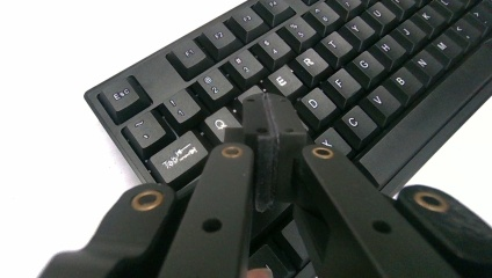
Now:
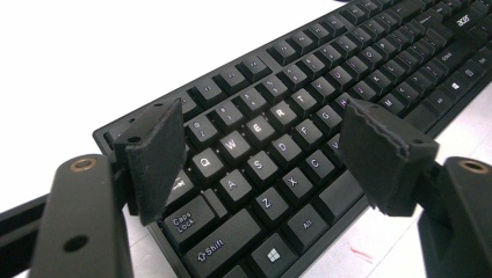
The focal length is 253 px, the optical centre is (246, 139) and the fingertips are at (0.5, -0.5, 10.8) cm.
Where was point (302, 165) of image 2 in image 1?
[335, 124]
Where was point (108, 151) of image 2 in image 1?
[105, 116]
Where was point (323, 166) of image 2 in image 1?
[363, 125]
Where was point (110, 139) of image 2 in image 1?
[106, 102]
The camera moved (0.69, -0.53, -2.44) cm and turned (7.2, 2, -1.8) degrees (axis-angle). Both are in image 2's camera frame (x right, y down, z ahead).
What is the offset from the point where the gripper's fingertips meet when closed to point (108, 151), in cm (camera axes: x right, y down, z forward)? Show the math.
Same point in image 1: (105, 116)
Lens distortion: small
With the camera's turn undone = (105, 116) rotated by (-7.2, -2, 1.8) degrees = (94, 143)
Parallax in x = 94 - 108 = -14 px
Pixels from centre = 94 - 246 = -152 px
Depth = (focal length * move right - pixels from centre * move ahead) / parallax = (253 * 0.69 - (-152) * (-2.44)) / (-14) = (174.57 - 370.88) / (-14) = -196.31 / (-14) = 14.0 cm
Right of the camera = (x - centre x) * depth / focal length = (108 - 246) * 14.0 / 253 = -7.6 cm
Down from the camera = (y - centre y) * depth / focal length = (151 - 139) * 14.0 / 253 = 0.7 cm
From the fingertips = (right, down, depth) - fingertips = (-7.6, 0.7, 14.0) - (0.5, -0.5, 10.8) = (-8.1, 1.2, 3.2) cm
Between the fingers? no
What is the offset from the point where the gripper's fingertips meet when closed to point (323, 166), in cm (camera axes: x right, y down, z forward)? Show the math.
Same point in image 1: (363, 125)
Lens distortion: small
With the camera's turn undone = (363, 125) rotated by (-7.2, -2, 1.8) degrees = (353, 160)
Parallax in x = 353 - 323 = 30 px
Pixels from centre = 353 - 246 = 107 px
Depth = (focal length * move right - pixels from centre * move ahead) / parallax = (253 * 0.69 - 107 * (-2.44)) / 30 = (174.57 - (-261.08)) / 30 = 435.65 / 30 = 14.5 cm
Right of the camera = (x - centre x) * depth / focal length = (323 - 246) * 14.5 / 253 = 4.4 cm
Down from the camera = (y - centre y) * depth / focal length = (166 - 139) * 14.5 / 253 = 1.5 cm
From the fingertips = (right, down, depth) - fingertips = (4.4, 1.5, 14.5) - (0.5, -0.5, 10.8) = (3.9, 2.0, 3.7) cm
Between the fingers? no
